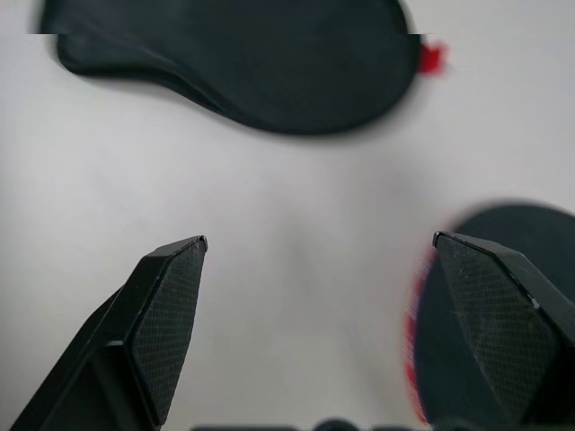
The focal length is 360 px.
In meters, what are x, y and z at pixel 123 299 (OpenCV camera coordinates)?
(-0.031, 0.016, 0.068)

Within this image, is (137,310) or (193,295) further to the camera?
(193,295)

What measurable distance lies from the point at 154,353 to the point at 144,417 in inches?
0.49

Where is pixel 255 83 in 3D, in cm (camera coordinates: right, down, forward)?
(-1.8, -9.0, 24.0)

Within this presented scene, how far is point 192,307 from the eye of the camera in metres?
0.094

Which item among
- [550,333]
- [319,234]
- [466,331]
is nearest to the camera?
[550,333]

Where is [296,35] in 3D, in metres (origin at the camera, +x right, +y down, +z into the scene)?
(0.010, -0.132, 0.257)

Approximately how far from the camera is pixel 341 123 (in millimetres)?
238

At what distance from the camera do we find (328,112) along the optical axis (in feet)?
0.784

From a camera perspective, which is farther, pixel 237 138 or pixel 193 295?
pixel 237 138

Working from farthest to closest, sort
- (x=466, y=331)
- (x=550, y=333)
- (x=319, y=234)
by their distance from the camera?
(x=319, y=234) → (x=466, y=331) → (x=550, y=333)

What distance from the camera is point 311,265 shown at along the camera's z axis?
201 mm

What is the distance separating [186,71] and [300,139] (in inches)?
3.58

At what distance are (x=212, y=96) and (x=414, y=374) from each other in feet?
0.666

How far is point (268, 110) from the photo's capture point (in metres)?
0.234

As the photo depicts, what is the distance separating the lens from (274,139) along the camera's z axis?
0.236m

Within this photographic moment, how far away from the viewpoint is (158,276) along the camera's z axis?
2.89 inches

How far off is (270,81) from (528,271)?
0.206 metres

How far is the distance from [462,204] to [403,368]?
0.363ft

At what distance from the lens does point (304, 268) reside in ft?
0.655

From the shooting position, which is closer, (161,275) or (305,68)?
(161,275)

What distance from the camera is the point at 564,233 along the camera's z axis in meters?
0.227

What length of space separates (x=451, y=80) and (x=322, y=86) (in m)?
0.098
